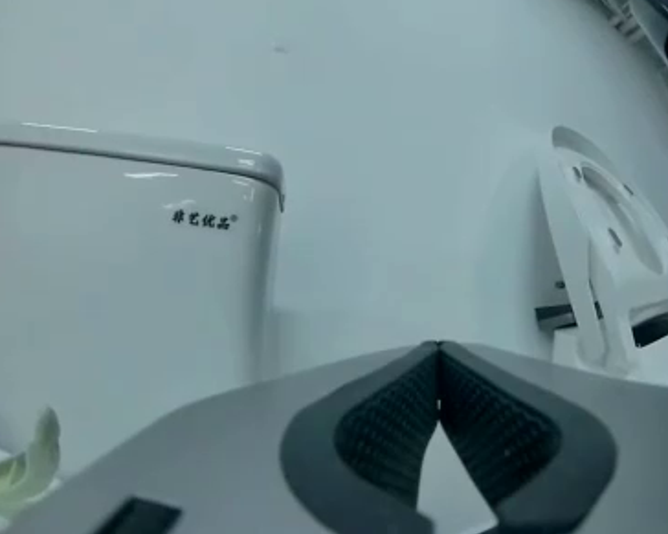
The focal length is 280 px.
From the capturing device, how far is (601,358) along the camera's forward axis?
0.968ft

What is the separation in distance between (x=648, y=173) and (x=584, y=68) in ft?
1.89

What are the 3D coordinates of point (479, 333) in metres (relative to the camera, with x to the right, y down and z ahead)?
(0.252, 0.130, 0.456)

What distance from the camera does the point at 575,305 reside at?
33.5 centimetres

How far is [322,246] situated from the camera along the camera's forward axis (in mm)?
431

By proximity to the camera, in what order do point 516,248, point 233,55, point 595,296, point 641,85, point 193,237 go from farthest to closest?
point 641,85 > point 516,248 > point 233,55 > point 595,296 > point 193,237

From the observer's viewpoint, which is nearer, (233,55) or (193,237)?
(193,237)

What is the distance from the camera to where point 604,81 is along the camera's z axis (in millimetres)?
642

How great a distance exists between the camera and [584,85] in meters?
0.60

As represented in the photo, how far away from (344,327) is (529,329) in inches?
14.68

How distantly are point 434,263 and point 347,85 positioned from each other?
36.9 centimetres

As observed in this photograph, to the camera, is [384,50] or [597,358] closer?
[597,358]

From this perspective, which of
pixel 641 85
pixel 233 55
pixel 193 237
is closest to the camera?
pixel 193 237

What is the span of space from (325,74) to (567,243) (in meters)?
0.54

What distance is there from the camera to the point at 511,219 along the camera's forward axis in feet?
1.59

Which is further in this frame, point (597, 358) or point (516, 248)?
point (516, 248)

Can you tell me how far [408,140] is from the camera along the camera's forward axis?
463 mm

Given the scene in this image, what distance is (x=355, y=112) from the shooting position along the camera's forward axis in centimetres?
45.2

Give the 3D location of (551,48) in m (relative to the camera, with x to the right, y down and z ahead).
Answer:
(0.745, -0.793, 0.586)

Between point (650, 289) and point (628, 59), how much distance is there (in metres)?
1.95

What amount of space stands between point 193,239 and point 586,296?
0.49 m

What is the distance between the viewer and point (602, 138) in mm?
586

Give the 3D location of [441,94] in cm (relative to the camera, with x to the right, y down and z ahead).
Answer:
(21.2, -37.0, 48.5)
